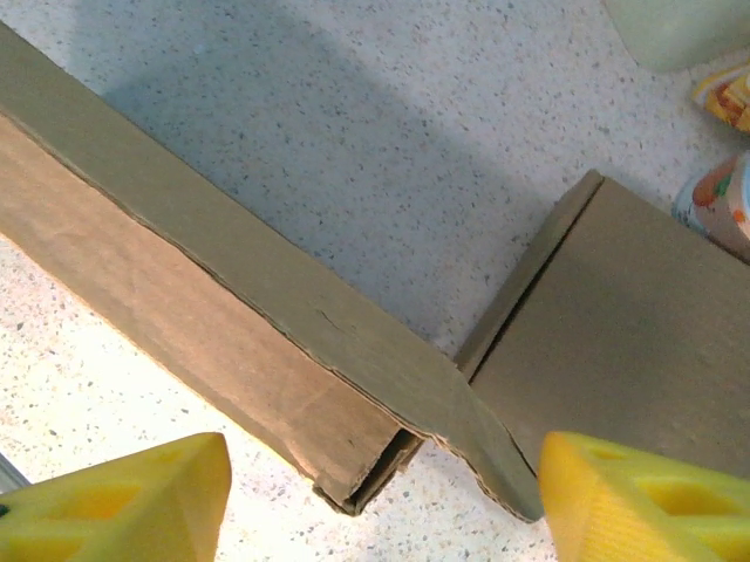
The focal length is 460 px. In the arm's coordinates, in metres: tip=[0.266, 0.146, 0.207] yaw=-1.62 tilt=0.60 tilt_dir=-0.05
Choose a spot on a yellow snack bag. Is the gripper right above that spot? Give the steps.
Yellow snack bag: pixel (722, 94)
Spot straight below the gripper: (383, 425)
Error right in the picture ≈ 0.218 m
Error up in the picture ≈ 0.179 m
Picture right, in the arm's axes = (cos(yaw), sin(yaw)) = (cos(-1.62), sin(-1.62)) = (-0.049, -0.999)
Picture up, in the arm's axes = (-sin(yaw), cos(yaw)) = (0.999, -0.049)
Move = error right * picture right + error up * picture up = 0.218 * (-0.049, -0.999) + 0.179 * (0.999, -0.049) = (0.168, -0.227) m
Goal = tip + move = (0.266, 0.146) + (0.168, -0.227) = (0.434, -0.081) m
Length of the move = sqrt(0.168^2 + (-0.227)^2) = 0.282 m
Lined up (within 0.02 m)? 0.282 >= 0.02, so no
